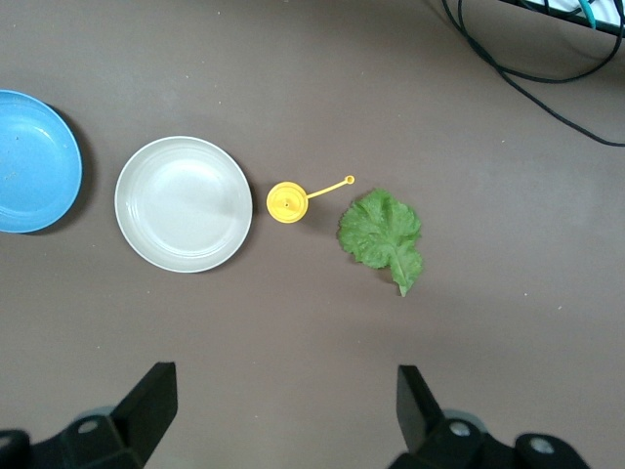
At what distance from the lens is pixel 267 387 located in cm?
62.3

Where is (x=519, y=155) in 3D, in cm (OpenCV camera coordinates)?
(31.6, -12.5, 58.2)

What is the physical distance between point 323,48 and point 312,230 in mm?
267

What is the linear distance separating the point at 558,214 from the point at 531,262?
0.282 feet

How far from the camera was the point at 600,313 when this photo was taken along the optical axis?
62.6 centimetres

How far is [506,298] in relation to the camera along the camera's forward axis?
61.6 centimetres

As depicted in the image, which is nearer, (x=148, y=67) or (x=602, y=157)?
(x=148, y=67)

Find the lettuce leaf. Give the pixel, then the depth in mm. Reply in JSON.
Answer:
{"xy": [383, 234], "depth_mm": 577}

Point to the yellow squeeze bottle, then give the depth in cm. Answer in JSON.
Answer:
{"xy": [288, 202], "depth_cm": 42.6}

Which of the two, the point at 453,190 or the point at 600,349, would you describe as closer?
the point at 453,190

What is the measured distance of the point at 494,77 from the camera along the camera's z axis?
563 millimetres

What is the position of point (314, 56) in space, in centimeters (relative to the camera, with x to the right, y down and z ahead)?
(0.0, -26.2, 54.8)

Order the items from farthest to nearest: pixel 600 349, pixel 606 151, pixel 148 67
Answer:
pixel 600 349 > pixel 606 151 > pixel 148 67

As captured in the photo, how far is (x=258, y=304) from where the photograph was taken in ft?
1.97

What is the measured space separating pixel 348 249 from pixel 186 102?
32.6 cm

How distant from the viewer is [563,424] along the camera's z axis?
2.145 ft

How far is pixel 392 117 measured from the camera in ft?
1.86

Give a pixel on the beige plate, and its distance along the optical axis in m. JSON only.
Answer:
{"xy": [184, 202], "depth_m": 0.566}

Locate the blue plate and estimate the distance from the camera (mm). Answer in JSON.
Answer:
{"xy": [35, 161], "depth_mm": 546}

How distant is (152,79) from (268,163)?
204mm

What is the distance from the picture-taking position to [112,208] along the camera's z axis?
1.868 feet
